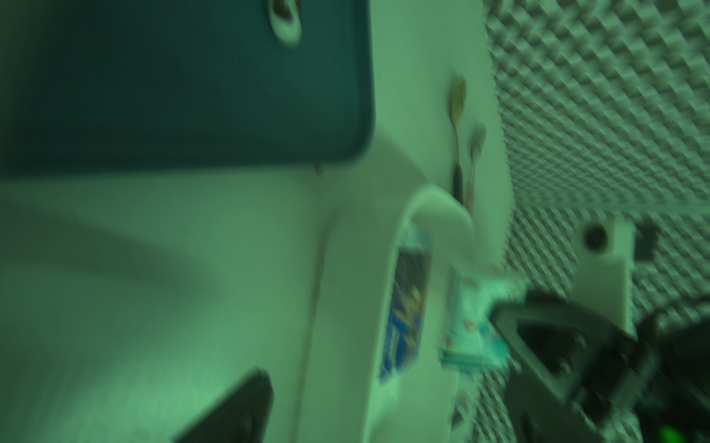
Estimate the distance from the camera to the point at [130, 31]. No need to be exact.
Depth: 9 centimeters.
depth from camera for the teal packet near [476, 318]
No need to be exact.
It's roughly 19 centimeters from the lens.
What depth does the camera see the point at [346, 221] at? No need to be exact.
Maybe 17 centimeters.
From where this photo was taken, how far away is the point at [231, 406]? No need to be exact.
Depth: 7 centimeters.
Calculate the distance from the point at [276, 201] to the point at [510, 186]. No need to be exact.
I get 78 centimeters.
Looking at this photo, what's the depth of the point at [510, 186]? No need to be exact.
Close to 76 centimeters.
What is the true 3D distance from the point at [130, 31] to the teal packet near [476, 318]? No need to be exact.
It's about 23 centimeters.
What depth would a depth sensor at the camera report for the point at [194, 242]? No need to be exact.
It's about 12 centimeters away.
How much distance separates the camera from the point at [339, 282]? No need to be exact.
Close to 16 centimeters.
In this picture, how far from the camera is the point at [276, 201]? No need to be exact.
Depth: 15 centimeters.
